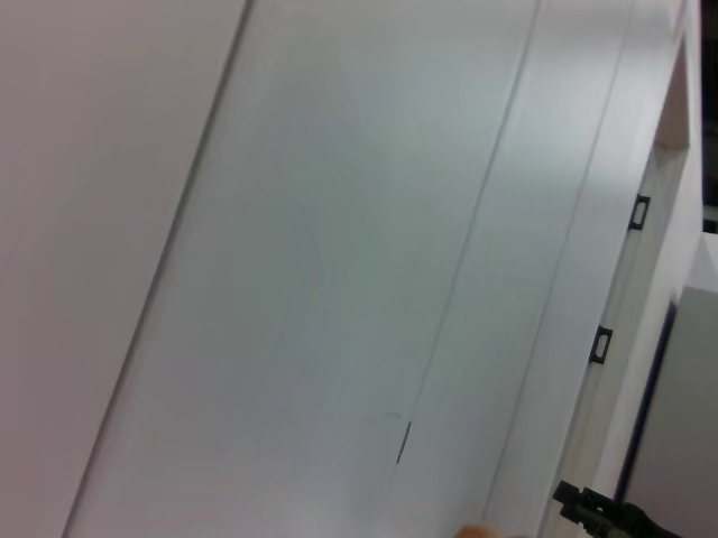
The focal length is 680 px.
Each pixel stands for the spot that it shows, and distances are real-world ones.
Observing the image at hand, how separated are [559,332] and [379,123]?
575 millimetres

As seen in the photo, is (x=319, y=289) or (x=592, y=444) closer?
(x=319, y=289)

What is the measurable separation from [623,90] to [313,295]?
62.8 centimetres

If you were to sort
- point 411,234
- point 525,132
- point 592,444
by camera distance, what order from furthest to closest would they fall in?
point 592,444 > point 525,132 > point 411,234

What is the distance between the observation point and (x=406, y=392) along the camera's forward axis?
0.580 meters

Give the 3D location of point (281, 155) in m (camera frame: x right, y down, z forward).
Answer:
(-0.039, -0.065, 0.377)

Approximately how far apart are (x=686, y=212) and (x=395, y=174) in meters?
1.309

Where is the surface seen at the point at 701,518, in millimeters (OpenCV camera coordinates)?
(900, 635, 1772)

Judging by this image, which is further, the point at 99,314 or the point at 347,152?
the point at 347,152

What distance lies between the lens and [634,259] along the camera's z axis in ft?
4.638

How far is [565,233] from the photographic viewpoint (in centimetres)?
84.6

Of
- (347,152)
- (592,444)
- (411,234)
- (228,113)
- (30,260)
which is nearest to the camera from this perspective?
(30,260)

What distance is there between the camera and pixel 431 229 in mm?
544

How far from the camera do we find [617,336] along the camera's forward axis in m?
1.403

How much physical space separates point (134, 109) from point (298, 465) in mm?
267

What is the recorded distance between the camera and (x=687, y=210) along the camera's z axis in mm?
1555

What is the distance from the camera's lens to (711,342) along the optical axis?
1.856 metres

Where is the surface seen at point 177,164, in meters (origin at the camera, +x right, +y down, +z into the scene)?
(-0.083, -0.051, 0.326)

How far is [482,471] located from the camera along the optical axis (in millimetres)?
810

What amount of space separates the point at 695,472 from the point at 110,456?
183.9cm

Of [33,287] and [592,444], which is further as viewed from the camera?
[592,444]

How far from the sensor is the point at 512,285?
73.0 centimetres
